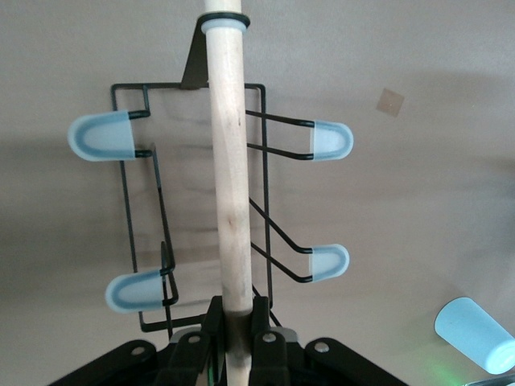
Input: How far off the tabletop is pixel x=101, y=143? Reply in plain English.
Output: It's 0.165 metres up.
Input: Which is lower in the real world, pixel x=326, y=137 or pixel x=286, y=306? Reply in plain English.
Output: It's pixel x=286, y=306.
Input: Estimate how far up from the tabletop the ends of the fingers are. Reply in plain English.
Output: The drop is 0.171 metres.
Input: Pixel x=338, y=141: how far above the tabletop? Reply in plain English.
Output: It's 0.165 metres up.
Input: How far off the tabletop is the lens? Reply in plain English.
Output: The camera is at 0.303 metres.
